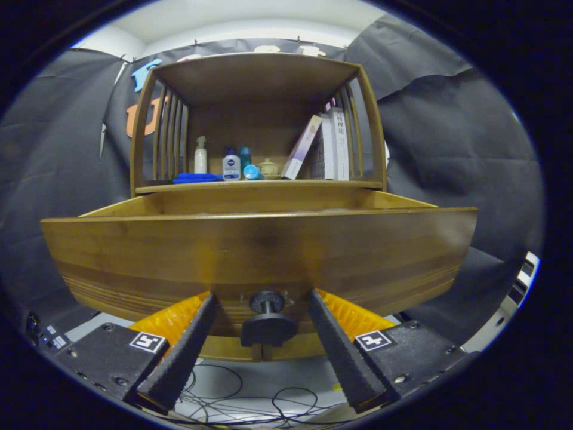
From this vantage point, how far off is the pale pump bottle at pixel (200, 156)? 59.1 centimeters
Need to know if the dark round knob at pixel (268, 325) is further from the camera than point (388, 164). No
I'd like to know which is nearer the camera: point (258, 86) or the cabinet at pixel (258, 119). Point (258, 86)
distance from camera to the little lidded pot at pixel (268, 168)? 59.8 centimeters
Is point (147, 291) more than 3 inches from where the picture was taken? Yes
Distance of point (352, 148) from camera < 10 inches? No
